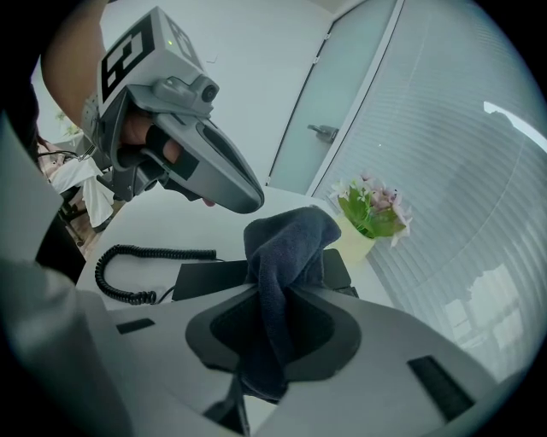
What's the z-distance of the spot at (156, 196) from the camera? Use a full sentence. Seen from the camera, the spot at (156, 196) lies at a depth of 22.8 cm.
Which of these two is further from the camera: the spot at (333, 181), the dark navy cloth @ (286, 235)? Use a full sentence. Given the spot at (333, 181) and the dark navy cloth @ (286, 235), the farther one from the lens is the spot at (333, 181).
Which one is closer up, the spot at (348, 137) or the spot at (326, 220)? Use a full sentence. Comparing how far the spot at (348, 137) and the spot at (326, 220) are from the camera, the nearer is the spot at (326, 220).
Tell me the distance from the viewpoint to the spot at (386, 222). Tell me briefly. The spot at (386, 222) is at a depth of 21.8 cm.
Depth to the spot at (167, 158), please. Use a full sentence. In this image, the depth of the spot at (167, 158) is roughly 6.7 cm.
